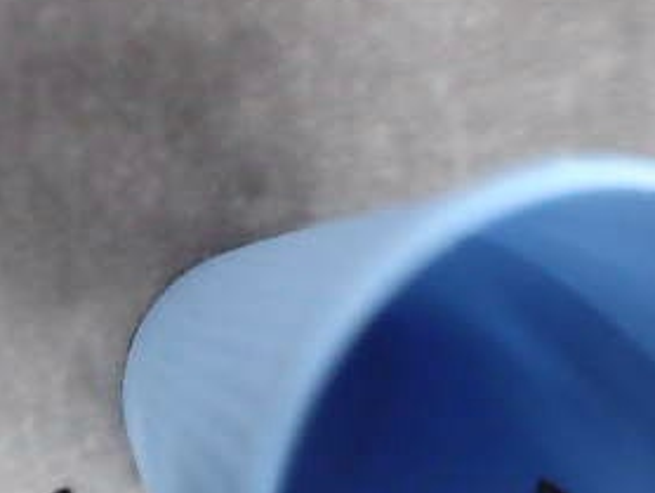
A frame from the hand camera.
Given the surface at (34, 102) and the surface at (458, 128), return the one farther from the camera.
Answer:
The surface at (458, 128).
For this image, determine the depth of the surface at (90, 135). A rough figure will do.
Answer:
Around 200 mm.
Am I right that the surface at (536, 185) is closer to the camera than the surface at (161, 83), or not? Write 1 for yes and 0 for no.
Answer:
1
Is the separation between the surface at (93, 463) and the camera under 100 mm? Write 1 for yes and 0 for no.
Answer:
0
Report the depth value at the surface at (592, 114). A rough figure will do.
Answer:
Around 242 mm.
